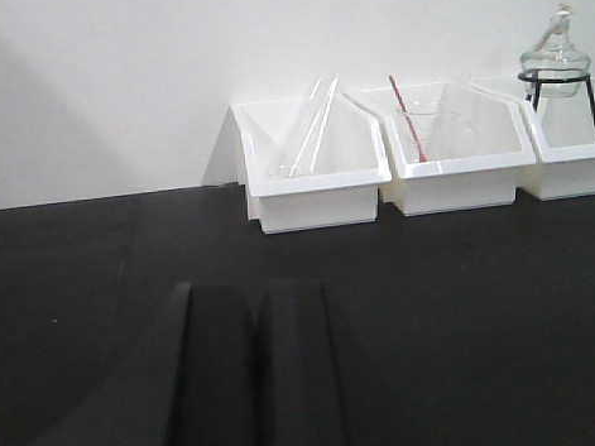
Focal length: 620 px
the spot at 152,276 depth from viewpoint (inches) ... 24
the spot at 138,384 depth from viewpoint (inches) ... 3
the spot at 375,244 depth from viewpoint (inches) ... 26
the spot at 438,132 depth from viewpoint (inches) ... 35
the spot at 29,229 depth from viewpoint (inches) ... 29
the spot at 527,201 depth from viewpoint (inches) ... 29
